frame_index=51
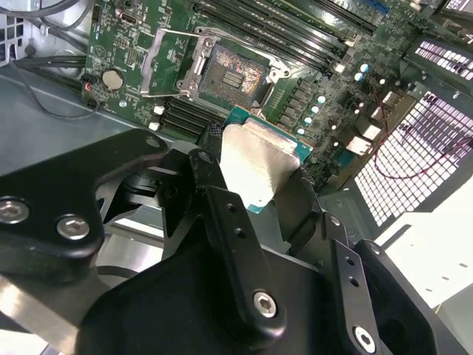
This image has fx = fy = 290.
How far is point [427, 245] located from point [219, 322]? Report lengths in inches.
20.2

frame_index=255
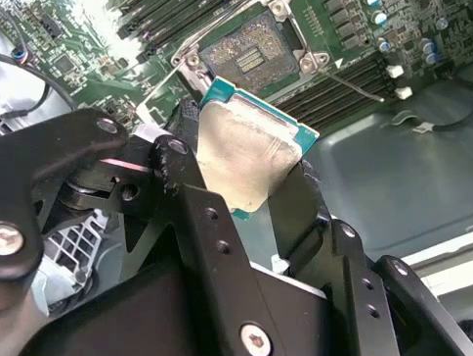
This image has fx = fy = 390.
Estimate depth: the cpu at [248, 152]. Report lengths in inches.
5.8

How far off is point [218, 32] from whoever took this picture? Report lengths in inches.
10.8

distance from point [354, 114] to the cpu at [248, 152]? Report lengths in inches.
7.7

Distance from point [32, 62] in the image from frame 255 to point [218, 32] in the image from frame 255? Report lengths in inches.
5.6

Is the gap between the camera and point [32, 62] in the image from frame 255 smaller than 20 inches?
yes

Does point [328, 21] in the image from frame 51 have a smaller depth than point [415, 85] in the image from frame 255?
yes

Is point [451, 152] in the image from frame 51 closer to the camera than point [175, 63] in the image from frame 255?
yes

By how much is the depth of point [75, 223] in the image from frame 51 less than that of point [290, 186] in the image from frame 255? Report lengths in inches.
3.4

